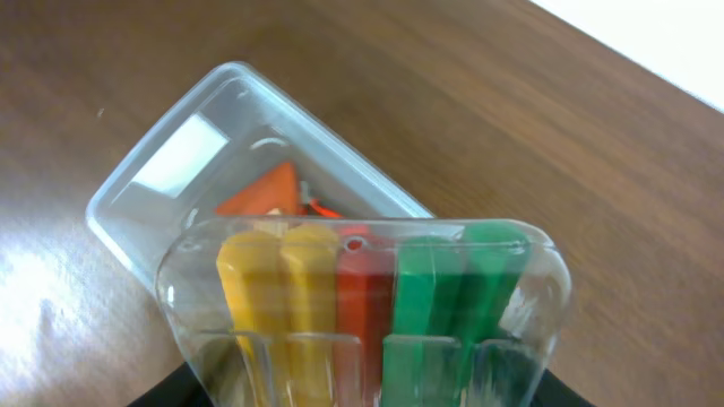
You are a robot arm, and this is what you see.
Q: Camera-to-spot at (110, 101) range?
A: 44.6 centimeters.
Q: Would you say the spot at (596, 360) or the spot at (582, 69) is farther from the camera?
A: The spot at (582, 69).
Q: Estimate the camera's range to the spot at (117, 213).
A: 32.5 centimeters.
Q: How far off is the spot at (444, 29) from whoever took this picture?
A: 42.3 centimeters.
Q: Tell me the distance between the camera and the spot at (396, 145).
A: 39.8 centimeters.
